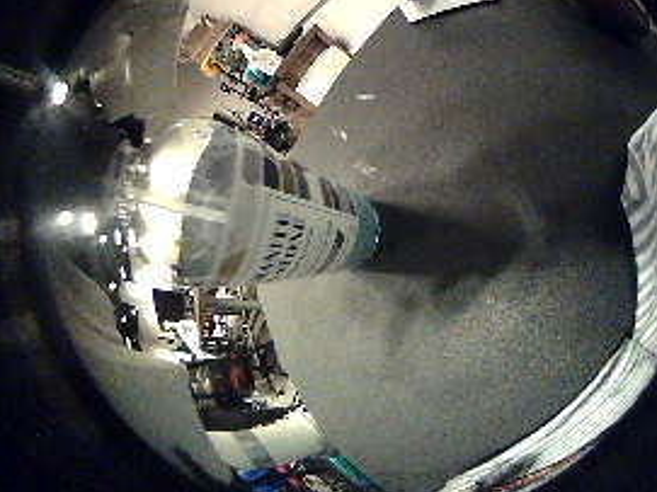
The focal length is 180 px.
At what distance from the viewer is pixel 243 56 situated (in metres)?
0.647

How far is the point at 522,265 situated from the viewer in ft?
0.228

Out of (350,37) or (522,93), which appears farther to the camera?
(350,37)

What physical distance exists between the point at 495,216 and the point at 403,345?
0.113 meters

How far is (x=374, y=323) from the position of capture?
0.492 feet

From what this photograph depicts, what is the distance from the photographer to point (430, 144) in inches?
4.70

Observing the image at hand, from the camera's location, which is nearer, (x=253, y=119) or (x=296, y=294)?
(x=296, y=294)

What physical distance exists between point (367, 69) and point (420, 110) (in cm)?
17.4

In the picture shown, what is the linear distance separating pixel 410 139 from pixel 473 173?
0.070m

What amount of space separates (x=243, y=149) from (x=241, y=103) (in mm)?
5834

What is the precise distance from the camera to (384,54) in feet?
0.569

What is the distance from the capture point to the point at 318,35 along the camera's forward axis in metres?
0.532

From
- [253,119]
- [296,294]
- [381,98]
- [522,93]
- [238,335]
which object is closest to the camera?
[522,93]

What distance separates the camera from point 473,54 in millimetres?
73

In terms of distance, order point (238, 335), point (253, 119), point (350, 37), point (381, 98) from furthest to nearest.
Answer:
point (253, 119), point (238, 335), point (350, 37), point (381, 98)

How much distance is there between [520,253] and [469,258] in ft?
0.108

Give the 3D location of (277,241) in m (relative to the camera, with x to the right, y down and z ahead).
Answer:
(-0.024, -0.002, 0.089)

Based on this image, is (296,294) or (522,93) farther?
(296,294)

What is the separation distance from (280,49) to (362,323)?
4.265ft

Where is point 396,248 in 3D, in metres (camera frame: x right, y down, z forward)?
(0.053, 0.003, 0.140)

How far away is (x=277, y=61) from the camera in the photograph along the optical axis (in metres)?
0.603

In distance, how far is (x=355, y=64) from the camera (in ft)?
0.754

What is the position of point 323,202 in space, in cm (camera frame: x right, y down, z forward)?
(-0.3, -2.5, 10.6)
